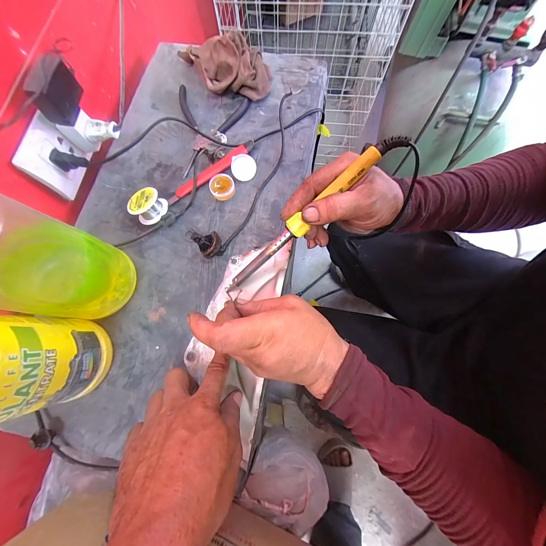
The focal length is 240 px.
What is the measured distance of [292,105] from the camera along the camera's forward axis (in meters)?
0.367

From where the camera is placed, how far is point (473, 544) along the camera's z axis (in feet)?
0.645

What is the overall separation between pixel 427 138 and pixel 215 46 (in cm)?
58.0

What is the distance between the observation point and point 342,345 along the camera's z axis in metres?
0.236

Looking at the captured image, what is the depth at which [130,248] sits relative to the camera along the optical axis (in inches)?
12.64

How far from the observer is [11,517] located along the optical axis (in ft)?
1.059

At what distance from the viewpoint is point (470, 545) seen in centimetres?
19.8

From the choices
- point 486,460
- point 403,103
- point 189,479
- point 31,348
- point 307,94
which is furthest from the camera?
point 403,103

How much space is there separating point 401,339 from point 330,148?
34.07 inches

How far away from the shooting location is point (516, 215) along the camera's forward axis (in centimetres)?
30.2

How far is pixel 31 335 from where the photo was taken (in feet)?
0.655

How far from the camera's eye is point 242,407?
26.7 centimetres

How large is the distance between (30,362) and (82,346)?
0.057m

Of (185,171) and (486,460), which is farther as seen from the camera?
(185,171)

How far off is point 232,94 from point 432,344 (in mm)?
502

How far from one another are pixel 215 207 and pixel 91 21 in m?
0.316

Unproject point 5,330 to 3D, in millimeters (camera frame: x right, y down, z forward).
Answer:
(-203, 44, 183)

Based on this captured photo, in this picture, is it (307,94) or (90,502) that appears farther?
(307,94)

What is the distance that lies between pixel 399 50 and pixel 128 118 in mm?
727

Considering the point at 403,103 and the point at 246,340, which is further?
the point at 403,103

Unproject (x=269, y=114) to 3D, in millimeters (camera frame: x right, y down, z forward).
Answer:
(-6, -243, 369)

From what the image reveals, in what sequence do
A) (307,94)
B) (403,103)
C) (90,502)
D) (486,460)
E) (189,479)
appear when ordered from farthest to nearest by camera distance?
1. (403,103)
2. (307,94)
3. (90,502)
4. (486,460)
5. (189,479)

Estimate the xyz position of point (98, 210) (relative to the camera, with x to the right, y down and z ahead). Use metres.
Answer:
(-0.241, -0.086, 0.332)
